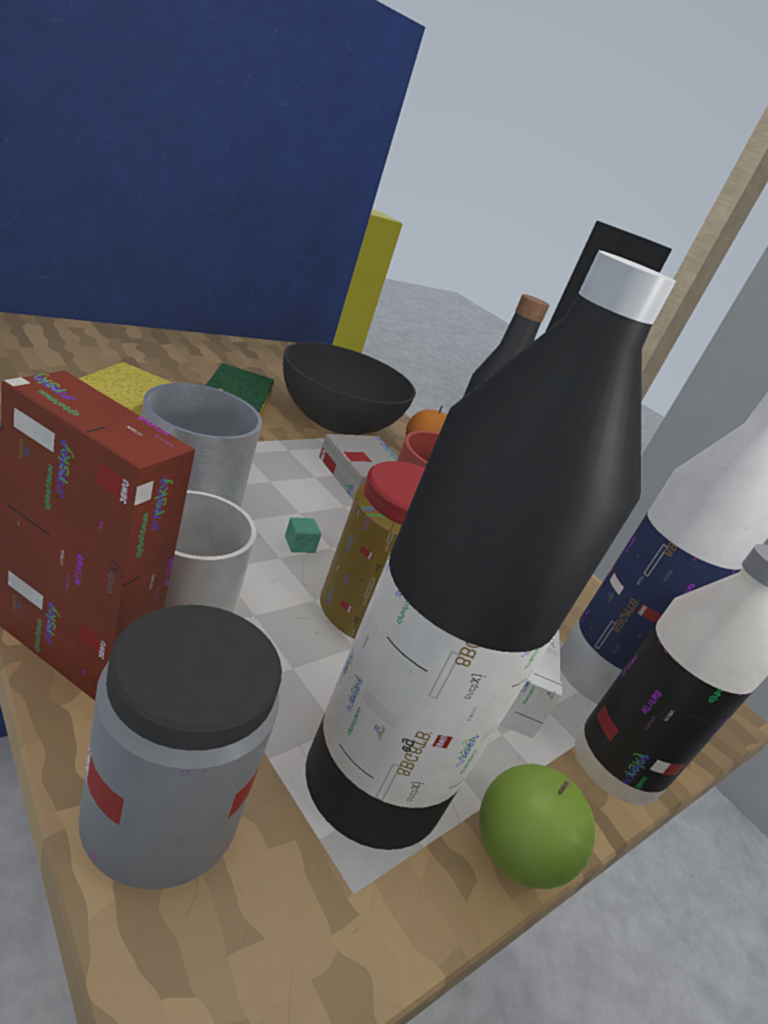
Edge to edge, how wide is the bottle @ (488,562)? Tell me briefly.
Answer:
8.2 centimeters or so.
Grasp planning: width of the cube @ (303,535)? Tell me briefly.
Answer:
Looks like 3.1 centimeters.
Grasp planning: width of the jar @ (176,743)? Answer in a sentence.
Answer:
My estimate is 7.4 centimeters.
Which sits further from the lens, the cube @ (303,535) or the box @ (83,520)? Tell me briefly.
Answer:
the cube
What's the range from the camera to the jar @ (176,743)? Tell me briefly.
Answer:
About 24.4 centimeters from the camera.
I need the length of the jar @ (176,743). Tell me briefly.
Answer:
Somewhere around 13.0 centimeters.
